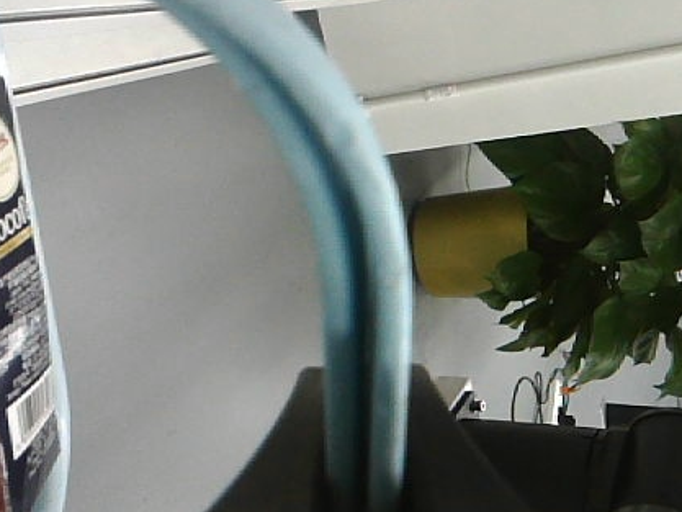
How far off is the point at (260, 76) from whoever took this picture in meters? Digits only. 0.08
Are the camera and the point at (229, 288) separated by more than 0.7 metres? yes
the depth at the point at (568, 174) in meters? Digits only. 1.84
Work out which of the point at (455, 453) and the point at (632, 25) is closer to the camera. point at (455, 453)
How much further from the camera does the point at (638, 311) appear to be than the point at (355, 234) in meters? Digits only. 1.67
